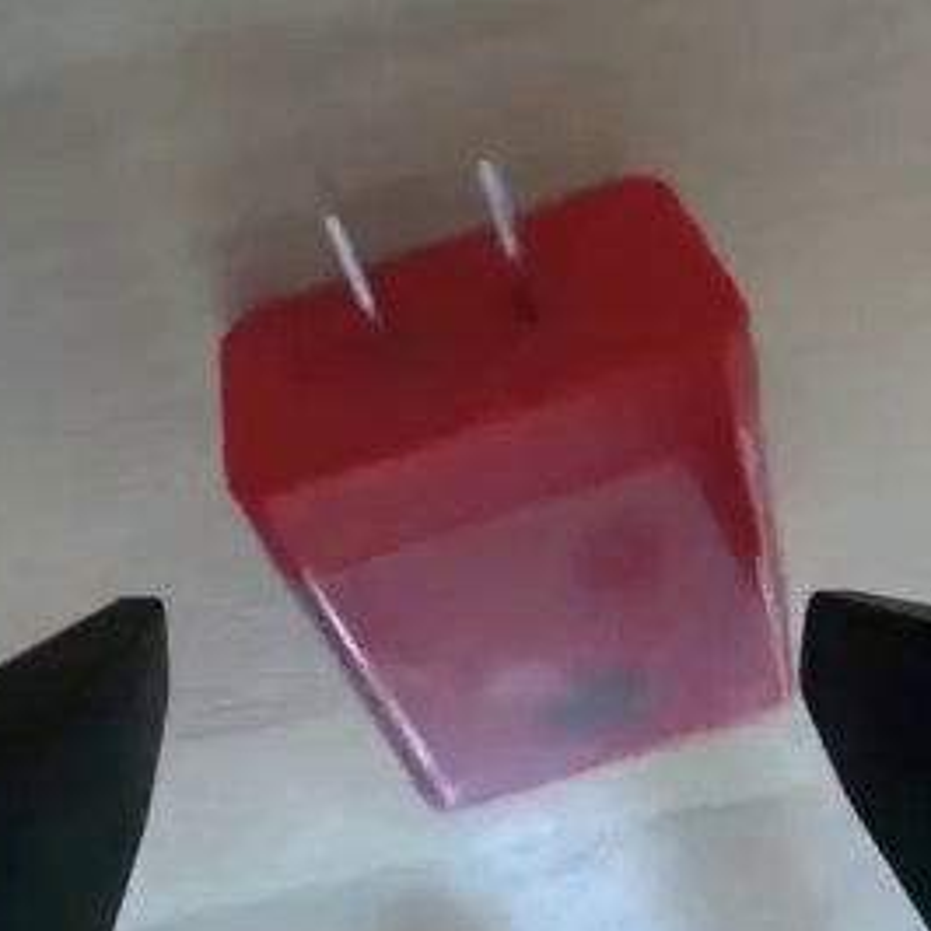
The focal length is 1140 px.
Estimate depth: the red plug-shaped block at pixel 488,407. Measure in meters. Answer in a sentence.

The distance from the camera to the red plug-shaped block at pixel 488,407 is 0.09 m.

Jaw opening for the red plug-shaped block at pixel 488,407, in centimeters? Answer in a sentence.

From the image, the width of the red plug-shaped block at pixel 488,407 is estimated at 4 cm.

